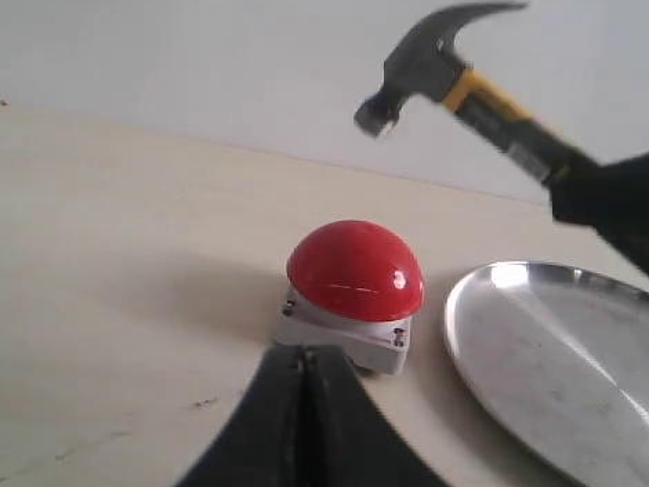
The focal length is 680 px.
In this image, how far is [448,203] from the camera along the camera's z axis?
2.209 feet

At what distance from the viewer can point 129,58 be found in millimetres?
615

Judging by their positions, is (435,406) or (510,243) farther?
(510,243)

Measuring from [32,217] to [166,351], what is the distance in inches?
6.59

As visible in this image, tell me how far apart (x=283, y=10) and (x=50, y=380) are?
37.9cm

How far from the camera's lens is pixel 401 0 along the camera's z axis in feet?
1.936

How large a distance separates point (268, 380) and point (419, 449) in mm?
299

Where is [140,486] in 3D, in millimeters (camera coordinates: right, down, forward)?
(-85, 112, 318)

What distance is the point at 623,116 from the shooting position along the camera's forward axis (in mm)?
663

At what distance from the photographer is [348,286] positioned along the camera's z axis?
36.1cm

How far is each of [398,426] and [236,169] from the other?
1.053 feet

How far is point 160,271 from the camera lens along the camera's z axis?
466mm

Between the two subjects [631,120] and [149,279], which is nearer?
[149,279]

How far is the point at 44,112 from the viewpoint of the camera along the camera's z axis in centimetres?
64.0

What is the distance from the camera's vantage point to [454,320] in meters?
0.470

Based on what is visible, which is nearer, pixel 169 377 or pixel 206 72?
pixel 169 377

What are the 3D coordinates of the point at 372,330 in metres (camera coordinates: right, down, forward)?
(0.026, 0.048, 0.380)

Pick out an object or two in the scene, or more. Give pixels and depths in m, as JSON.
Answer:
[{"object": "silver plate", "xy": [587, 382], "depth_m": 0.464}, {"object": "button", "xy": [356, 271], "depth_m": 0.363}]
